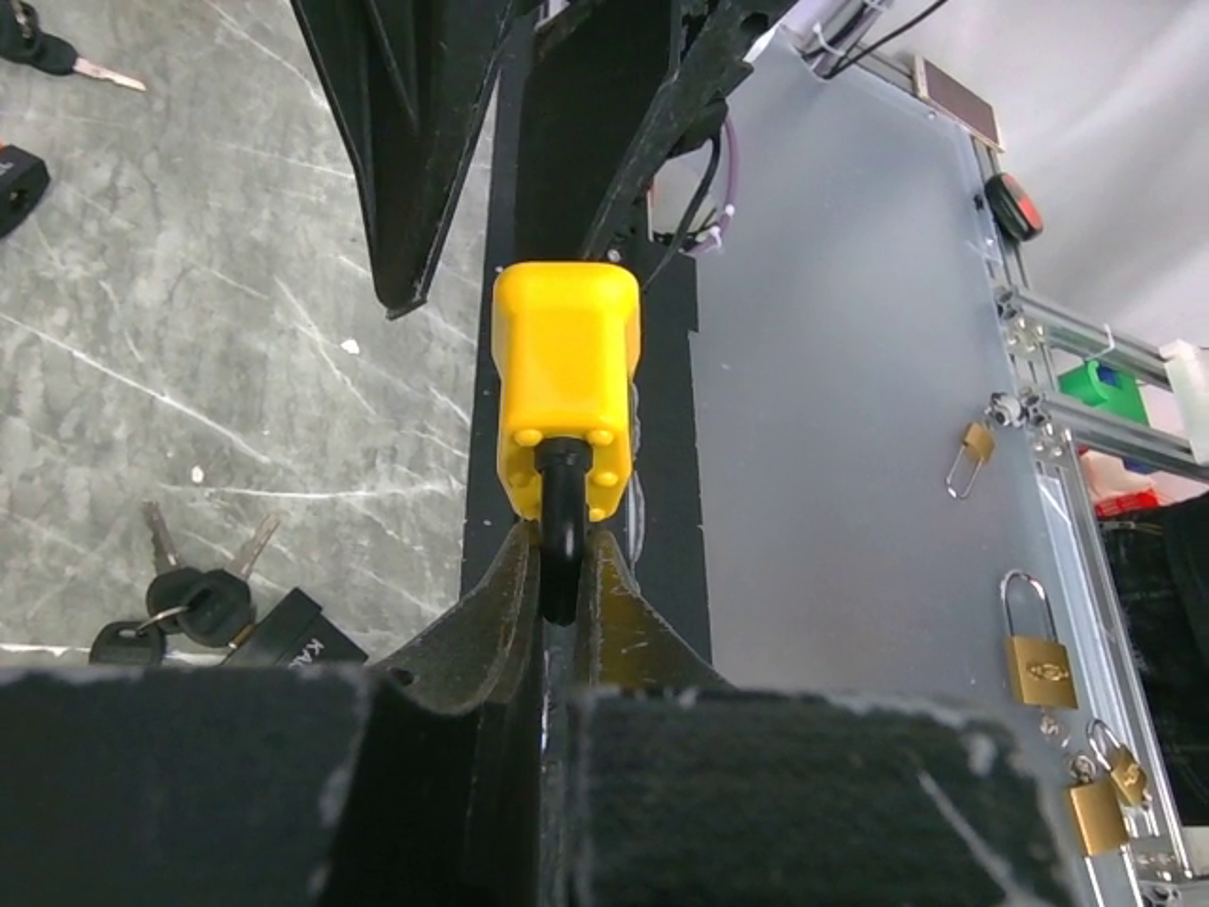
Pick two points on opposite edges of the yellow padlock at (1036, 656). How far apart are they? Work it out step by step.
Actual size ≈ 11.0 cm
Opposite edges: (1019, 571), (1047, 706)
Size in the image = sqrt((1047 - 1019)^2 + (706 - 571)^2) = 138 px
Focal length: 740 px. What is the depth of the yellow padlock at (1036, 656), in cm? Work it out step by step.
Distance = focal length * actual size / size in the image = 740 * 11.0 / 138 = 59.0 cm
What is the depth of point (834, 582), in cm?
51.5
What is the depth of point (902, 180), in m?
0.750
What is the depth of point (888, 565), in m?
0.546
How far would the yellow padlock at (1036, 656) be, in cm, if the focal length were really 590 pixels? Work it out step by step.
Distance = focal length * actual size / size in the image = 590 * 11.0 / 138 = 47.0 cm
